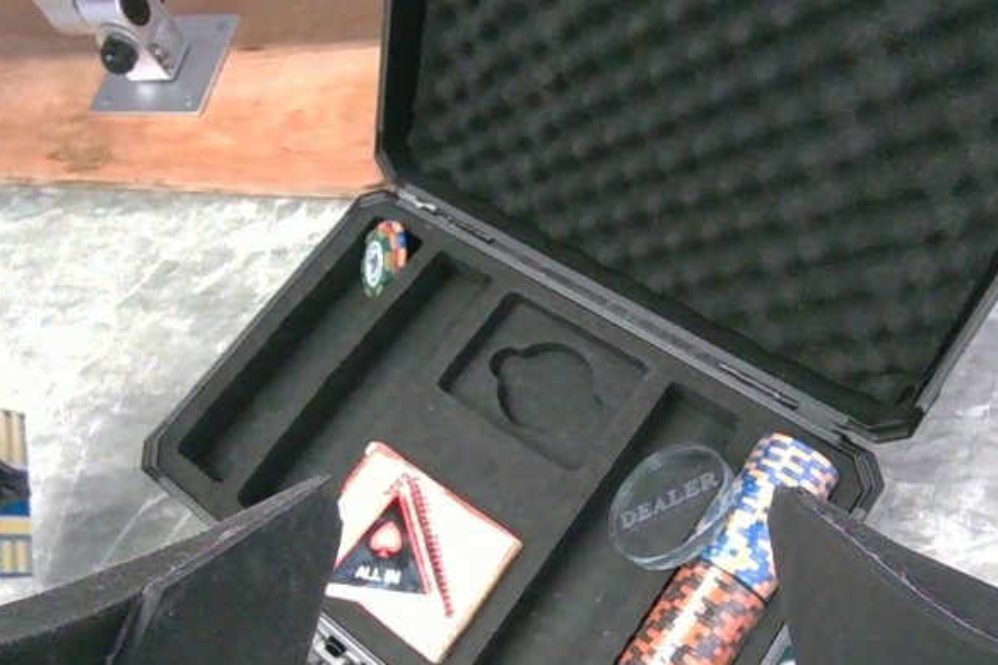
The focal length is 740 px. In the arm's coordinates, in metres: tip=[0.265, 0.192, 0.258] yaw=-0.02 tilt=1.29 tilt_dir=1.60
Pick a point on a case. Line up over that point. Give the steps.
Case: at (723, 197)
Spot straight below the gripper: (649, 622)
Gap right in the image ≈ 0.046 m
Gap up in the image ≈ 0.190 m
Image right, in the arm's axes = (cos(yaw), sin(yaw)) = (cos(-0.02), sin(-0.02)) = (1.000, -0.020)
Image up, in the arm's axes = (-sin(yaw), cos(yaw)) = (0.020, 1.000)
Move = gap right × image right + gap up × image up = 0.046 × (1.000, -0.020) + 0.190 × (0.020, 1.000) = (0.050, 0.189) m
Goal = tip + move = (0.265, 0.192) + (0.050, 0.189) = (0.315, 0.381) m
Distance to move = √(0.050² + 0.189²) = 0.196 m
Lined up before the move (within 0.02 m)? 0.196 ≥ 0.02, so no
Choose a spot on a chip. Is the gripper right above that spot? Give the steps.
Chip: at (387, 247)
Spot straight below the gripper: (649, 622)
Gap right in the image ≈ -0.140 m
Gap up in the image ≈ 0.208 m
Image right, in the arm's axes = (cos(yaw), sin(yaw)) = (cos(-0.02), sin(-0.02)) = (1.000, -0.020)
Image up, in the arm's axes = (-sin(yaw), cos(yaw)) = (0.020, 1.000)
Move = gap right × image right + gap up × image up = -0.140 × (1.000, -0.020) + 0.208 × (0.020, 1.000) = (-0.136, 0.211) m
Goal = tip + move = (0.265, 0.192) + (-0.136, 0.211) = (0.129, 0.403) m
Distance to move = √((-0.136)² + 0.211²) = 0.251 m
Lined up (within 0.02 m)? 0.251 ≥ 0.02, so no
